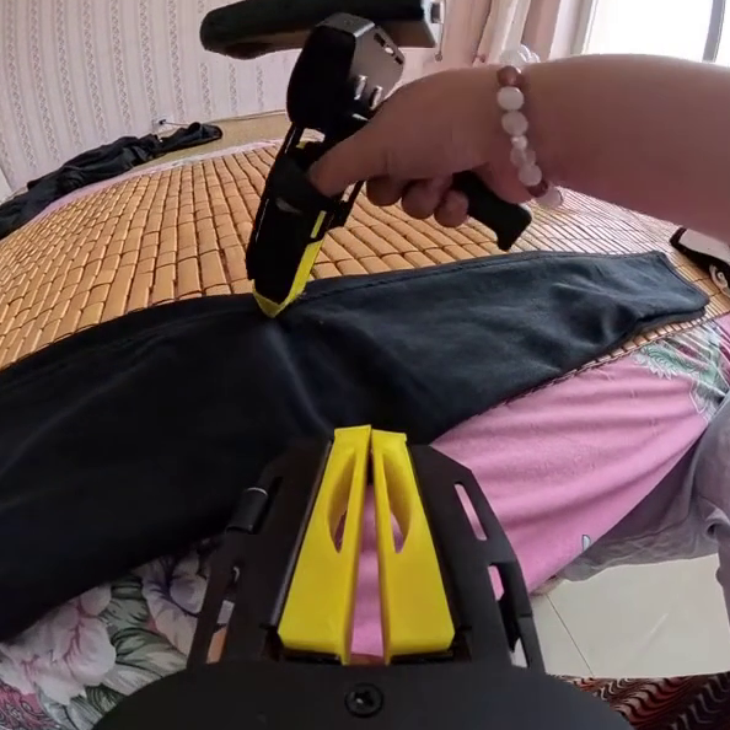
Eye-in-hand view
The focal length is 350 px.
Measured from the camera, the point at 289,327 is 9.8 inches away.
Of the point at 245,465 and the point at 629,353, the one in front from the camera's view is the point at 245,465.
The nearer to the camera, of the point at 111,631 and the point at 403,615, is the point at 403,615.
For the point at 121,663 versus the point at 643,456, the deeper object is the point at 643,456.
